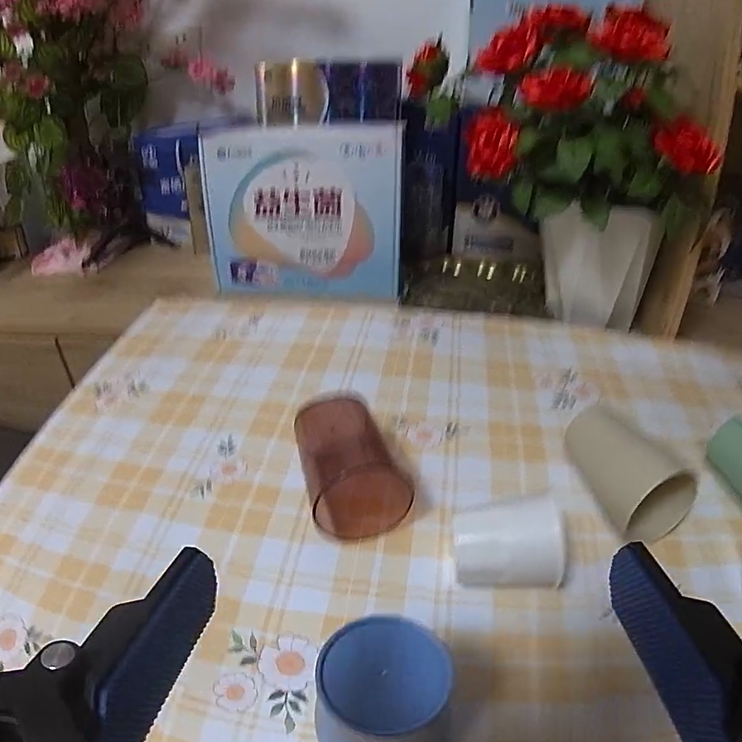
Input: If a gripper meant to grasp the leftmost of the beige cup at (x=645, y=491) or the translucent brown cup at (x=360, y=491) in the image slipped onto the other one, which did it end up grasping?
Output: the beige cup
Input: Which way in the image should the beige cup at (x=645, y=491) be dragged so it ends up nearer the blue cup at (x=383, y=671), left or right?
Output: left
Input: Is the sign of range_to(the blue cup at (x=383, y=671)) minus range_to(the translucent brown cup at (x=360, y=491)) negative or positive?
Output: negative
